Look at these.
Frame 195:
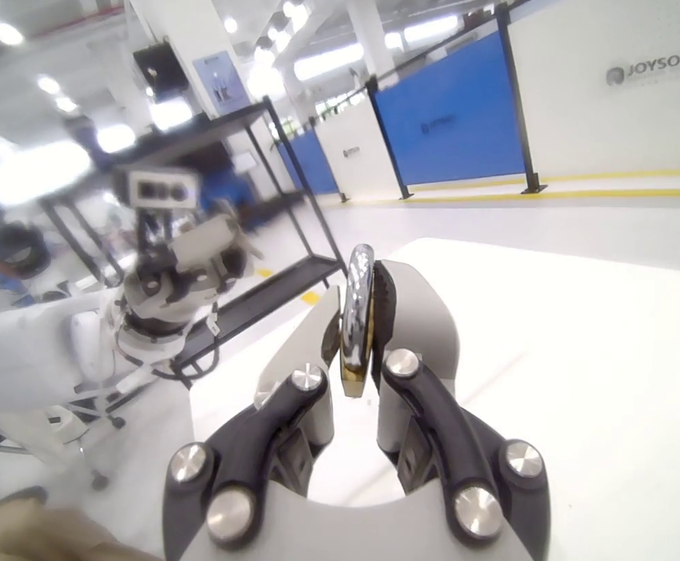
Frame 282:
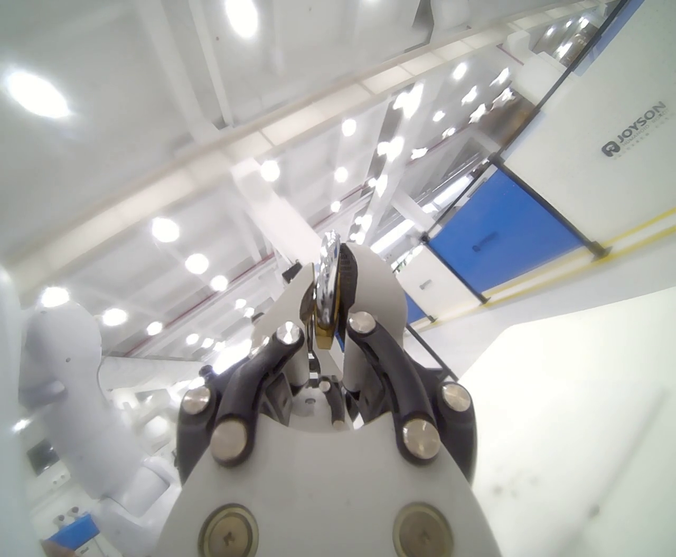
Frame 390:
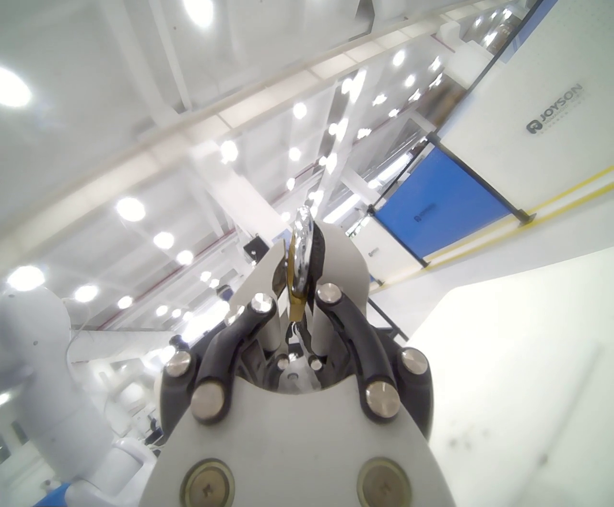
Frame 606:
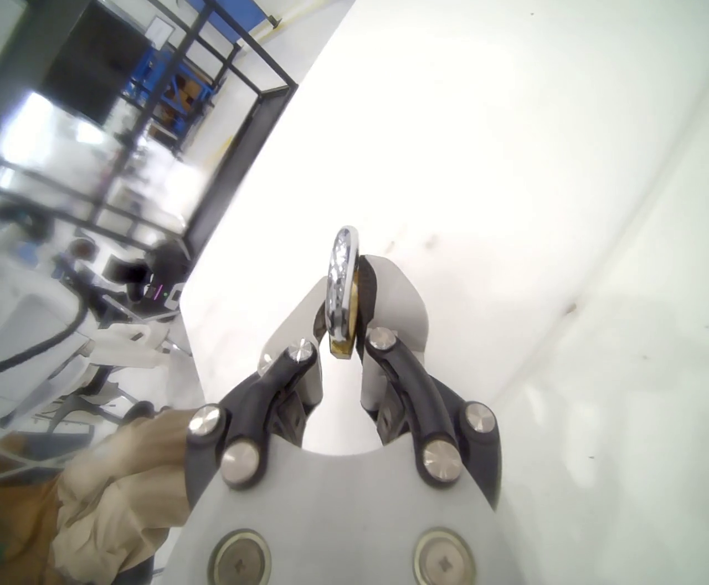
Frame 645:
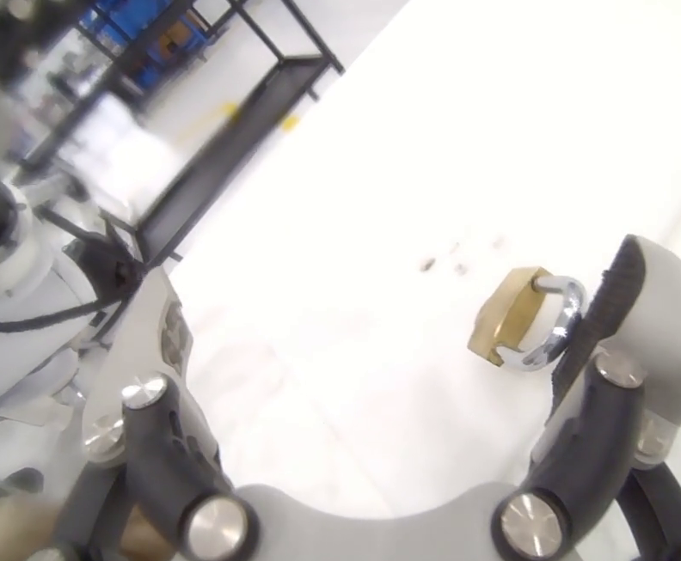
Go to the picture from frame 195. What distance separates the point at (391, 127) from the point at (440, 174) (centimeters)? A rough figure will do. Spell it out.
Seventy centimetres
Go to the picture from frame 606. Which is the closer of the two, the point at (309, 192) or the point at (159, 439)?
The point at (309, 192)
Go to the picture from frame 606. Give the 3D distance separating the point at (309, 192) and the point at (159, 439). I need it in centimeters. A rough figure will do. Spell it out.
Sixty-five centimetres
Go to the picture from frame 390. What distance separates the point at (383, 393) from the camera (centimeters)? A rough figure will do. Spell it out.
Seven centimetres
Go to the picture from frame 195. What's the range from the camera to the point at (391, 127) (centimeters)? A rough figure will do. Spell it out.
Three hundred twenty-six centimetres
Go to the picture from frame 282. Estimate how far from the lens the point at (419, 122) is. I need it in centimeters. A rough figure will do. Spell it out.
Four hundred eighty-two centimetres
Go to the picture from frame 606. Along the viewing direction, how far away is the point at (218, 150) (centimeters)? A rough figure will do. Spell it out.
Two hundred sixty-six centimetres
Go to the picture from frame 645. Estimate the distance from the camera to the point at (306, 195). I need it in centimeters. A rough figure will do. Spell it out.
Forty-one centimetres
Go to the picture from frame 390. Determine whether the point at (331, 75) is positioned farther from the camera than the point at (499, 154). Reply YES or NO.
YES
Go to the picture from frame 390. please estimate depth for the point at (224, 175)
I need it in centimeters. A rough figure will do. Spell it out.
Three hundred thirty centimetres
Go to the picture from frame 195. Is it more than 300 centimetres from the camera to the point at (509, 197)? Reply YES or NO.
NO
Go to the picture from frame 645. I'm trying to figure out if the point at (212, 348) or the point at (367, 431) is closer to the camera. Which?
The point at (367, 431)
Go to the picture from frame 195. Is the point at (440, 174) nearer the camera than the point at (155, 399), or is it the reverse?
The point at (155, 399)
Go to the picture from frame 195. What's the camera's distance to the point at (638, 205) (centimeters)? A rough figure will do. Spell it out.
One hundred fifty-two centimetres
